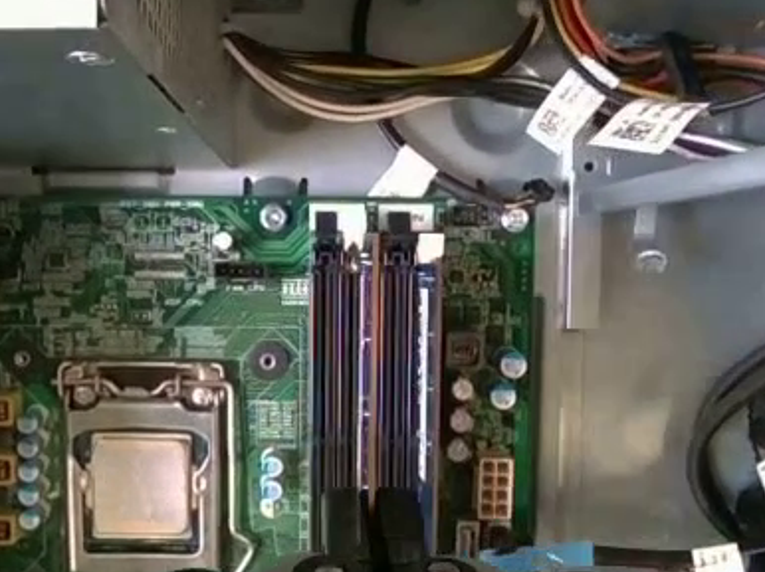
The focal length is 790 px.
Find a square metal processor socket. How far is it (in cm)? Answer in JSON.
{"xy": [139, 493], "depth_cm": 23.6}
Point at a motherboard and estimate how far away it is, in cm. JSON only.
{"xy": [6, 410], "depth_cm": 23.3}
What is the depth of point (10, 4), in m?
0.09
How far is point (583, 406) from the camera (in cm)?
25.6
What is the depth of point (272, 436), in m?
0.24
